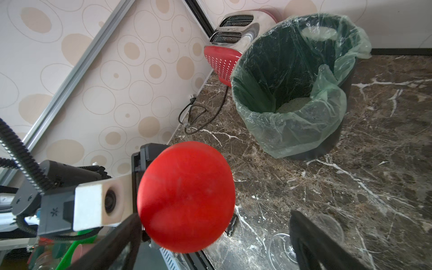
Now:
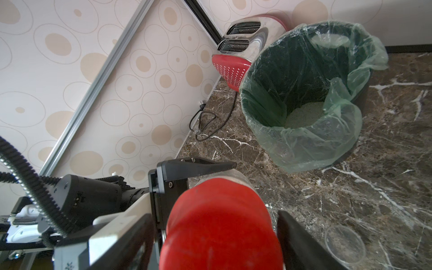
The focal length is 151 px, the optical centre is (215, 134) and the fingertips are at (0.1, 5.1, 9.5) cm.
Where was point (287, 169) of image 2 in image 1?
[274, 155]
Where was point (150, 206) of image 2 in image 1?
[134, 184]
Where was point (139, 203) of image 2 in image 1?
[122, 177]
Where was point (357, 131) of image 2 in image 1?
[342, 114]
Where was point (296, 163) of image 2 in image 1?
[284, 147]
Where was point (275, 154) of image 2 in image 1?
[263, 139]
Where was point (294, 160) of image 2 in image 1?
[281, 145]
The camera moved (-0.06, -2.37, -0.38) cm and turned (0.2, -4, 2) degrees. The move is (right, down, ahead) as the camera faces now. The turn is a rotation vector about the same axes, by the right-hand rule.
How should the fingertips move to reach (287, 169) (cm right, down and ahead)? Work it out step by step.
In image 1: (274, 155)
Lens distortion: small
Corrected for the turn = (274, 155) rotated by (-0.2, 4, -2) degrees = (287, 154)
Parallax in y = 154 - 169 = -15 px
Pixels from centre = 154 - 134 = 20 px
Depth = (focal length · move down - pixels from centre · move ahead) / parallax = (151 · (-2.37) - 20 · (-0.38)) / (-15) = (-357.87 - (-7.6)) / (-15) = -350.27 / (-15) = 23.4 cm
Right of the camera ≈ 11.1 cm
Down from the camera ≈ 5.1 cm
From the fingertips = (right, down, depth) - fingertips = (11.1, 5.1, 23.4) - (0.1, 5.1, 9.5) = (11.0, 0.0, 13.9) cm
Between the fingers? no
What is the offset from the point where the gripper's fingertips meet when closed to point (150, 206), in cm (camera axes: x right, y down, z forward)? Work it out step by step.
In image 1: (134, 184)
Lens distortion: small, but non-square pixels can throw off triangulation
Depth ≈ 17.6 cm
Right of the camera ≈ -7.5 cm
Down from the camera ≈ 7.9 cm
From the fingertips = (right, down, depth) - fingertips = (-7.5, 7.9, 17.6) - (0.1, 5.1, 9.5) = (-7.6, 2.8, 8.1) cm
Between the fingers? no
